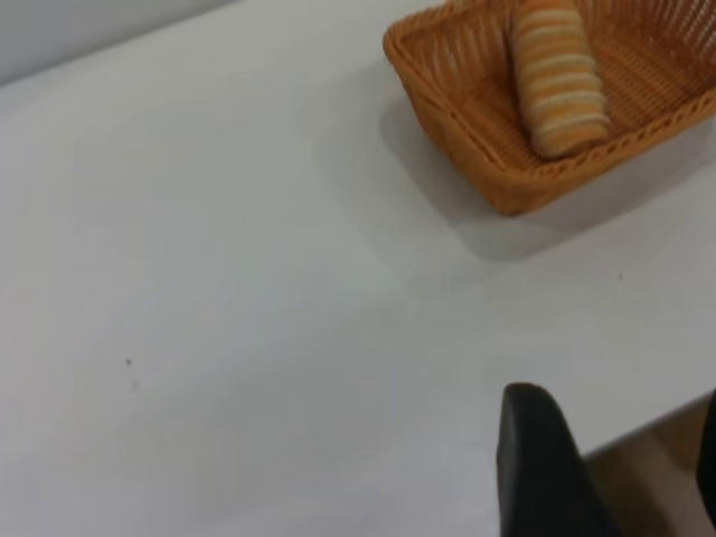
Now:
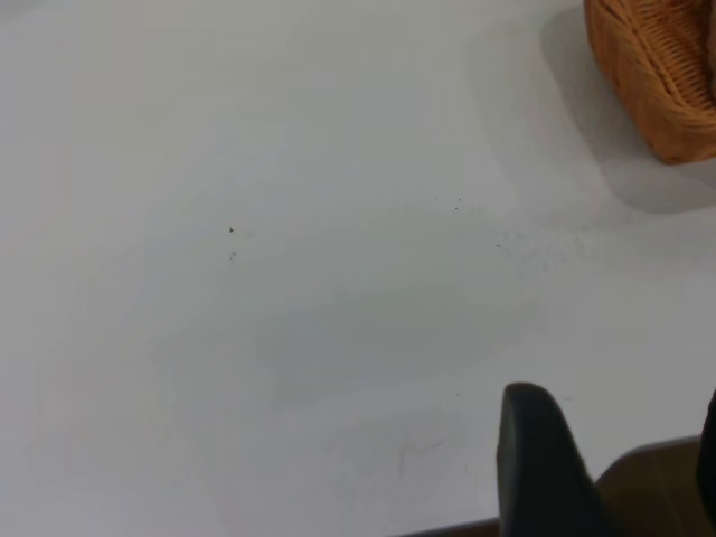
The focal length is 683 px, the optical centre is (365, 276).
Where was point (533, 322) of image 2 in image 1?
[431, 383]
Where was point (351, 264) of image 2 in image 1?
[254, 368]
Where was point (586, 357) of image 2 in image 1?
[484, 403]
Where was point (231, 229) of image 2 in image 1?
[126, 362]
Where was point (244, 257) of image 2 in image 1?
[148, 387]
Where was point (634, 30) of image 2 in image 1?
[453, 114]
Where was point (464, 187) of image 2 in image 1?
[343, 273]
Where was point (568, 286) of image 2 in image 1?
[454, 343]
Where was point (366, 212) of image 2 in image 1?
[258, 316]
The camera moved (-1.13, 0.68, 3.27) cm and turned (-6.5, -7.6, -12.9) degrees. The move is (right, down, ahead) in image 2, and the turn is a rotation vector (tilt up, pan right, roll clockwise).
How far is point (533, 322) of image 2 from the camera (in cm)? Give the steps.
In image 1: (431, 383)
Lens distortion: small
With the camera's turn undone = (431, 383) rotated by (6.5, 7.6, 12.9) degrees = (505, 329)
Shift in x = 505 - 533 = -28 px
Pixels from centre = 505 - 365 = 140 px
Depth = (focal length * move right - pixels from centre * move ahead) / shift = (683 * (-1.13) - 140 * 3.27) / (-28) = (-771.79 - 457.8) / (-28) = -1229.59 / (-28) = 43.9 cm
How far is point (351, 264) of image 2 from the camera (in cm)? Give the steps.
In image 1: (254, 368)
Lens distortion: small
With the camera's turn undone = (254, 368) rotated by (6.5, 7.6, 12.9) degrees = (337, 273)
Shift in x = 337 - 351 = -14 px
Pixels from centre = 337 - 365 = -28 px
Depth = (focal length * move right - pixels from centre * move ahead) / shift = (683 * (-1.13) - (-28) * 3.27) / (-14) = (-771.79 - (-91.56)) / (-14) = -680.23 / (-14) = 48.6 cm
